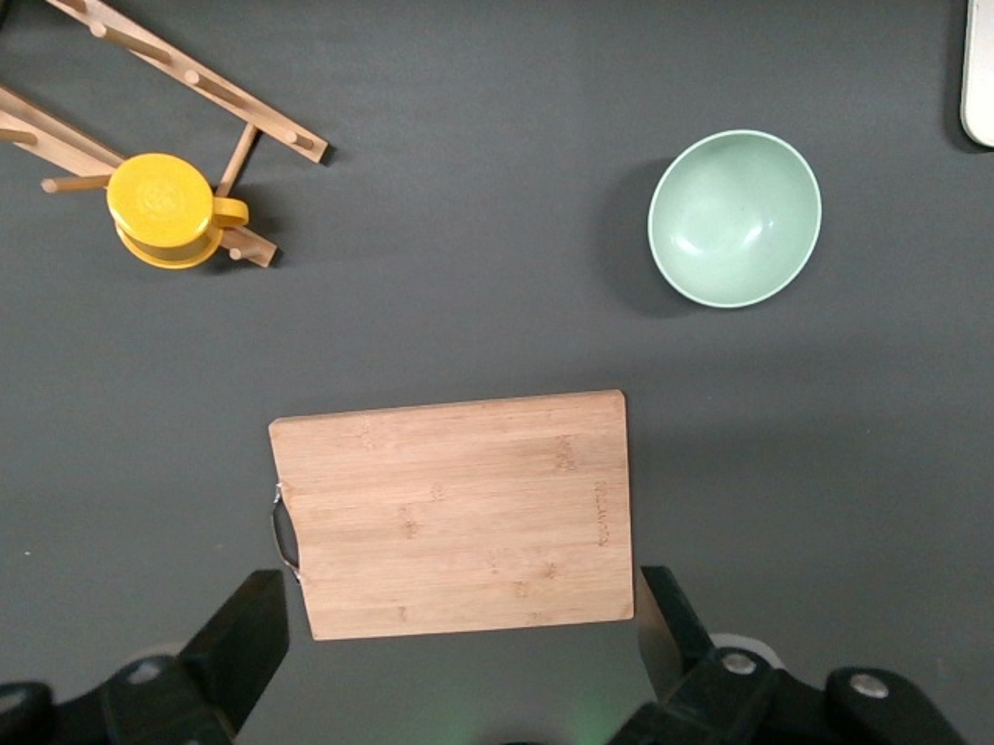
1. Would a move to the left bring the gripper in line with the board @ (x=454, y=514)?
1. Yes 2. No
1
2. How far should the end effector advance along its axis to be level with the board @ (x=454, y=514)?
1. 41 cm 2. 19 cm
1
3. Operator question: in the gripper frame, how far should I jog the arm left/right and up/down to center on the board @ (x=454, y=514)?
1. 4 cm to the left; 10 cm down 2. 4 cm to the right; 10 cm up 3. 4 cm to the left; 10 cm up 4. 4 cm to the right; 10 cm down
1
